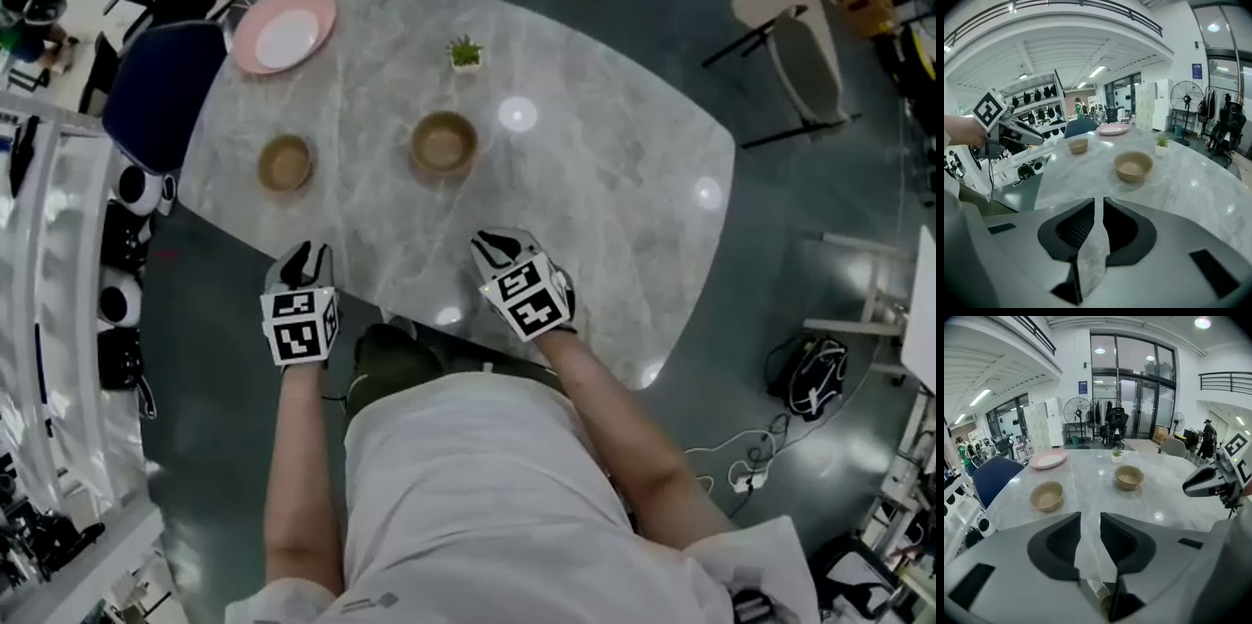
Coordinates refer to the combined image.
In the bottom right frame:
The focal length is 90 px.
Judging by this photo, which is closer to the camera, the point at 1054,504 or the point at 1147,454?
the point at 1054,504

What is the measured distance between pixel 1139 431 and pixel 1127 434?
0.538 m

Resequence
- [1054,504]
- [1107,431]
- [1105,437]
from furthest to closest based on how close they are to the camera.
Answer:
1. [1105,437]
2. [1107,431]
3. [1054,504]

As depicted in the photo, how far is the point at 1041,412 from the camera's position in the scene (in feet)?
7.571

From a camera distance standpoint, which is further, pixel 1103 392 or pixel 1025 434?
pixel 1025 434

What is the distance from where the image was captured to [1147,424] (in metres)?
3.292

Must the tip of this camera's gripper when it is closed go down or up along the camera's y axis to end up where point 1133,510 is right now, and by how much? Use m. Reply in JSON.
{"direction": "down", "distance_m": 0.076}

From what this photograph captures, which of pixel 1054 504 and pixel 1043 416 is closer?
pixel 1054 504

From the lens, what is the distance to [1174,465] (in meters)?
0.495

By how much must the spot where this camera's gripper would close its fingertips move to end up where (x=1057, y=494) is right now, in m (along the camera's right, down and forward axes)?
(-0.142, 0.035, 0.187)

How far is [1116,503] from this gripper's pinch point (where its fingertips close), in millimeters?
201

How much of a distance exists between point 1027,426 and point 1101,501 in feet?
12.114

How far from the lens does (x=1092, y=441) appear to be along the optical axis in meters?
3.204

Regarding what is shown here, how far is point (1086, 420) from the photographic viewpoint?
2907mm

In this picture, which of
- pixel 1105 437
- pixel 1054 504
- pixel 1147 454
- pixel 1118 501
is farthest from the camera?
pixel 1105 437

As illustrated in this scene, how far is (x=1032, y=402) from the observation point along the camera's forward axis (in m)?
2.235

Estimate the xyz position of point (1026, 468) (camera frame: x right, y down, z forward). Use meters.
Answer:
(-0.430, -0.005, 0.454)

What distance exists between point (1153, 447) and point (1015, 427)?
573.5cm

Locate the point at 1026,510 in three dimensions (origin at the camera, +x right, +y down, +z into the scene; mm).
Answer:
(-250, 143, 247)

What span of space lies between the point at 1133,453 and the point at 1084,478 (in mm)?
416

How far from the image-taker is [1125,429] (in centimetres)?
233.1

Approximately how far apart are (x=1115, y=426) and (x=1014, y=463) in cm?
220.1

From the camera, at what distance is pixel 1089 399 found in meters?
2.571

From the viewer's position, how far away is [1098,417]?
9.256 feet

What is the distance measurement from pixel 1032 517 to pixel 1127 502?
322 millimetres

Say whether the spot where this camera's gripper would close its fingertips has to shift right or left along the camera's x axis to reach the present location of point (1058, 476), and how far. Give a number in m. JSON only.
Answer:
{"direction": "left", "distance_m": 0.187}

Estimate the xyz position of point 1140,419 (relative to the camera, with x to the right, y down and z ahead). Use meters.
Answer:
(1.736, -2.008, 3.176)
